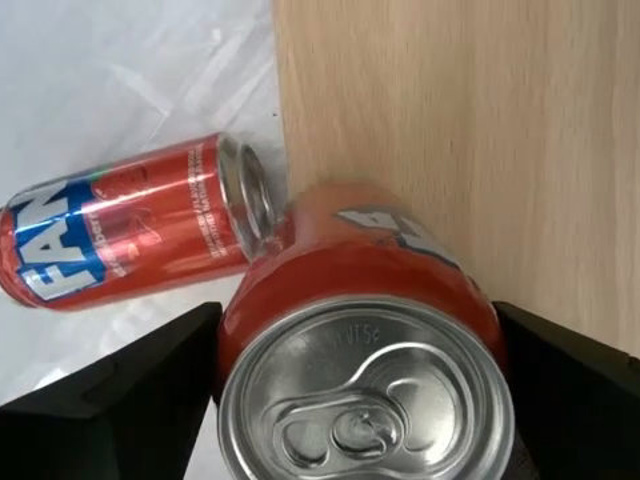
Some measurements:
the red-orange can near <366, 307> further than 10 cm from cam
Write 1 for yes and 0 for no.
0
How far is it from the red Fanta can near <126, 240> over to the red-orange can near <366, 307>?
13 cm
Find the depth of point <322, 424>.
8 cm
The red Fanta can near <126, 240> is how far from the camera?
18 cm
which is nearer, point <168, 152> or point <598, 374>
point <598, 374>
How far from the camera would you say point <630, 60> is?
18 cm
